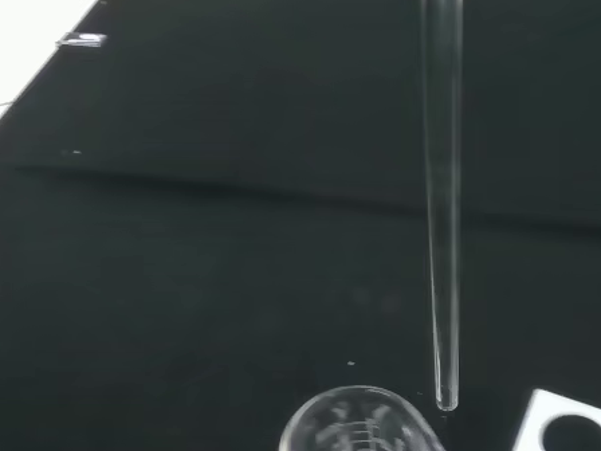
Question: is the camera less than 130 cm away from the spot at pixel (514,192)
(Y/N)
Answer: Y

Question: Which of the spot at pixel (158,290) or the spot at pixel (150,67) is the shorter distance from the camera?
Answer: the spot at pixel (158,290)

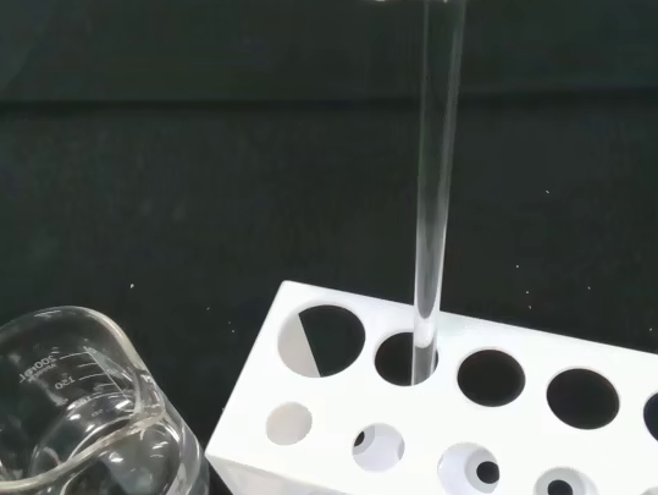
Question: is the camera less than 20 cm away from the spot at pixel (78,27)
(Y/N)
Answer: N

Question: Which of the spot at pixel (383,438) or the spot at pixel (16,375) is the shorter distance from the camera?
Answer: the spot at pixel (383,438)

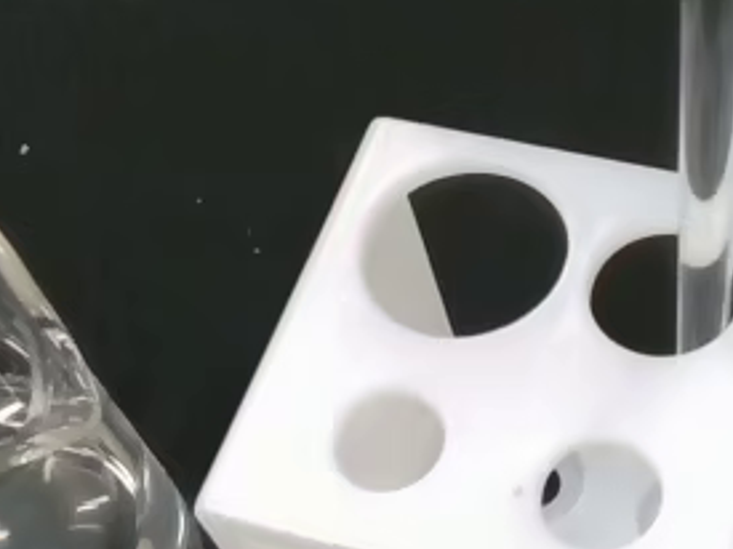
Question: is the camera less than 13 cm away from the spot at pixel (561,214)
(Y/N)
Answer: N

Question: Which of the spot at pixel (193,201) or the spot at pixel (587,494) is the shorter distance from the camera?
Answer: the spot at pixel (587,494)

